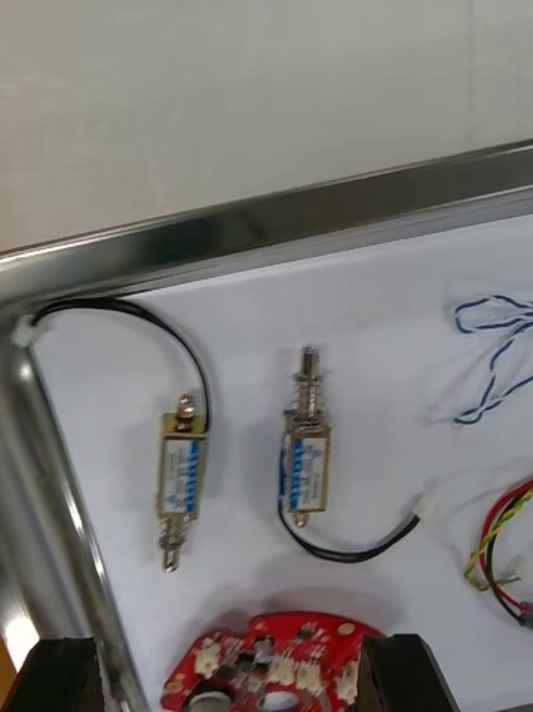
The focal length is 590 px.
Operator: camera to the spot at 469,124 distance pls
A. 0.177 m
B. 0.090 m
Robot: A. 0.177 m
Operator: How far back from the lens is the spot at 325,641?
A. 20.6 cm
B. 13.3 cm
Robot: A. 20.6 cm
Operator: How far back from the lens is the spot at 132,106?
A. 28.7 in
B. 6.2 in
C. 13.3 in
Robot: B. 6.2 in
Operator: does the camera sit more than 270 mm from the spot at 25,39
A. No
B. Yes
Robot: A. No
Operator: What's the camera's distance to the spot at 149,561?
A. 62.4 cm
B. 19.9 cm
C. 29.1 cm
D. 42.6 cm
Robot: B. 19.9 cm
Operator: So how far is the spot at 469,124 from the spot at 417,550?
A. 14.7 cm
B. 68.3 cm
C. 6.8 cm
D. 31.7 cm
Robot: A. 14.7 cm
